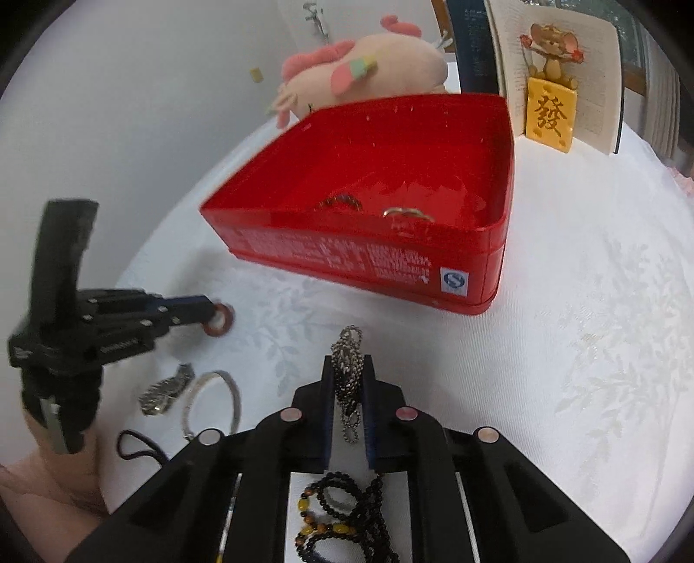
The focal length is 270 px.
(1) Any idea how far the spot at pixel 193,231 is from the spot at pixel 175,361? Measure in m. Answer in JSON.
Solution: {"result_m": 0.233}
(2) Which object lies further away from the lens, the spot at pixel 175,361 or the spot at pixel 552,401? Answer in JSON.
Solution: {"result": "spot at pixel 175,361"}
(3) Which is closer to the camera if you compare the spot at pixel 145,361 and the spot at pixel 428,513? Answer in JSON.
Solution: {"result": "spot at pixel 428,513"}
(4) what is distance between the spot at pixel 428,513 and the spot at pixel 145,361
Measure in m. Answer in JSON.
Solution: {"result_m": 0.303}
